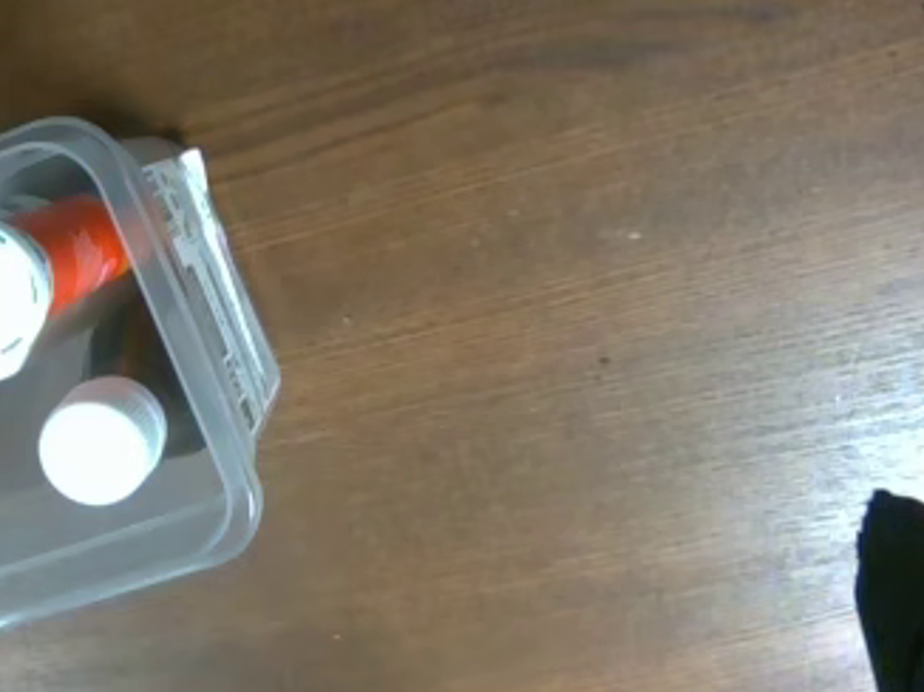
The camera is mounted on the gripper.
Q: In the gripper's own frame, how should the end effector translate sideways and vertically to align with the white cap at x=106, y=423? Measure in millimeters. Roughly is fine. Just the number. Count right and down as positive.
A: (-62, 76)
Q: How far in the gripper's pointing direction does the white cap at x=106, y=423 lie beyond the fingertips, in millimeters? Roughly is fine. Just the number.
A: 123
